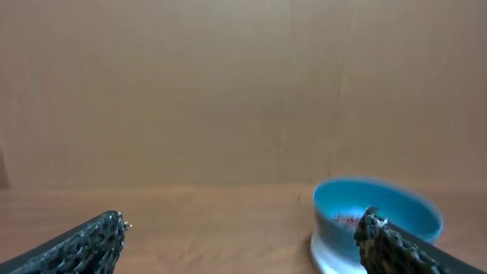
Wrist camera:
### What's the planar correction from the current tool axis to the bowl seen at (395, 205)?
Aligning the claw with the bowl seen at (395, 205) in the gripper's own frame takes 0.251 metres right and 0.208 metres down.

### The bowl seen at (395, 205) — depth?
From the lens, the bowl seen at (395, 205) is about 0.408 metres away.

